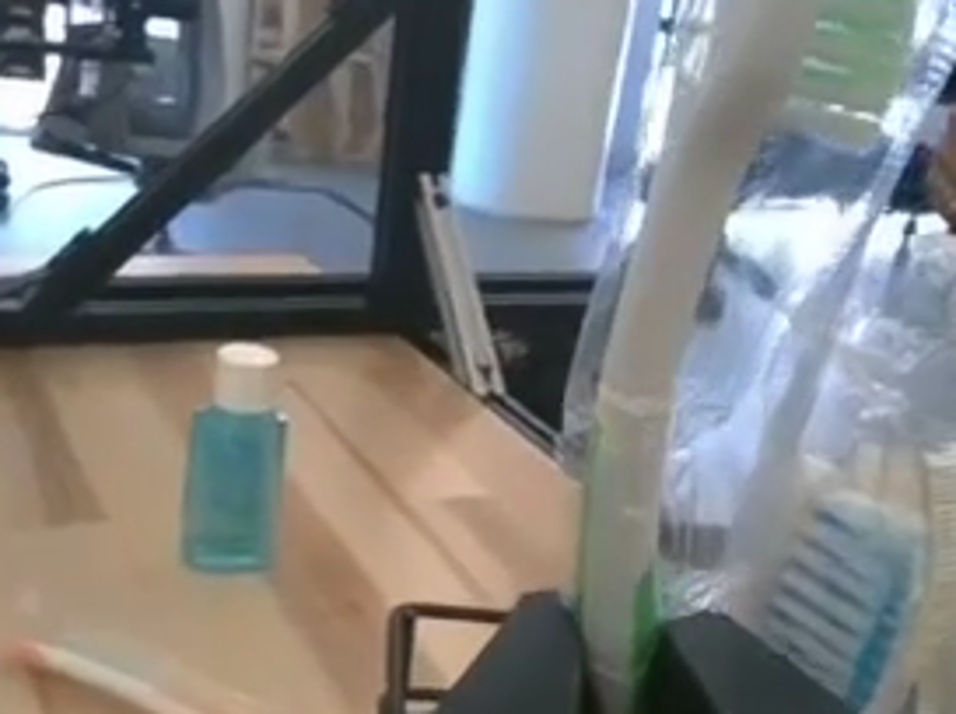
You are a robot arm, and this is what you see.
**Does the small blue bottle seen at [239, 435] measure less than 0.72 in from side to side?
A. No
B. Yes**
A

